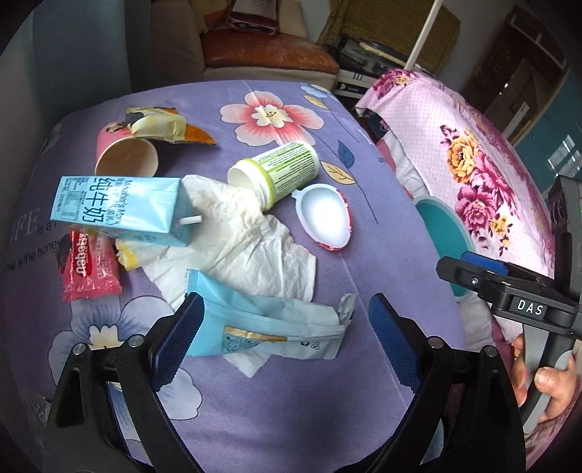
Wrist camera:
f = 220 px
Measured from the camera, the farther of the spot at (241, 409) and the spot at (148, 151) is the spot at (148, 151).
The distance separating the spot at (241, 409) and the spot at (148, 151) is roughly 25.7 cm.
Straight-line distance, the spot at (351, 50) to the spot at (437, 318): 180.9 cm.
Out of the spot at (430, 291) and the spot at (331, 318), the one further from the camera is the spot at (430, 291).
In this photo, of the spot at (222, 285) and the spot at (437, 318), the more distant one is the spot at (437, 318).
